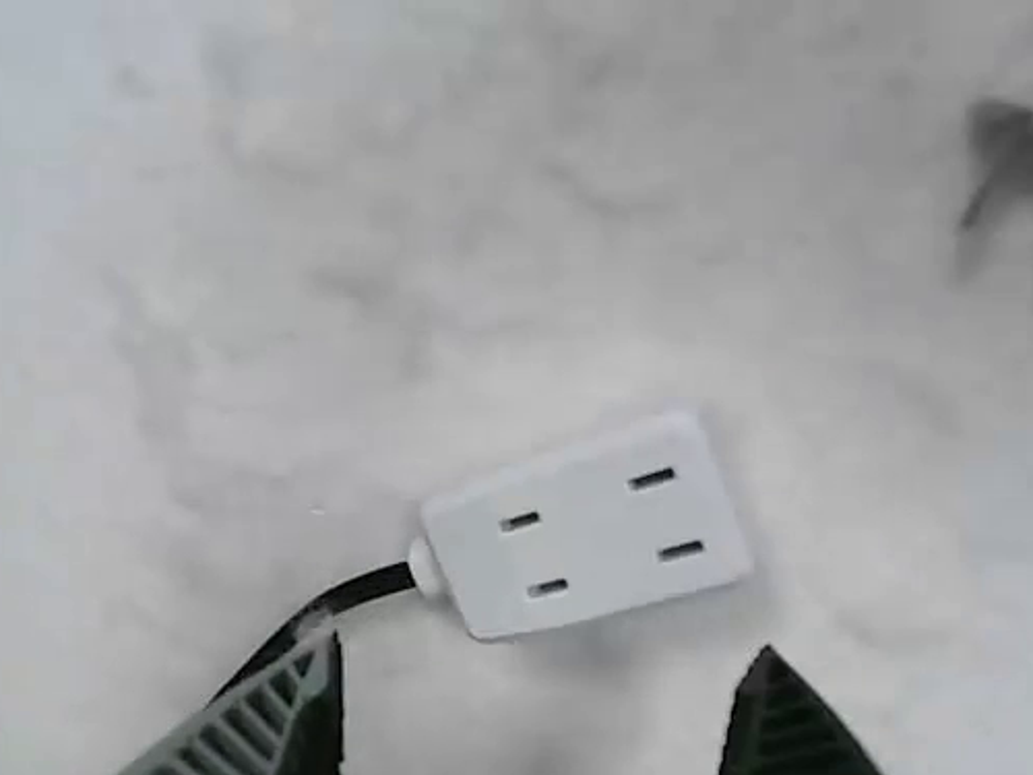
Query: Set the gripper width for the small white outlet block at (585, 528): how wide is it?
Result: Just about 0.026 meters.
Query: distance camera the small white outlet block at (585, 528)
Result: 0.142 meters or so.
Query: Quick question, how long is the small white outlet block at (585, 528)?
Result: Roughly 0.047 meters.
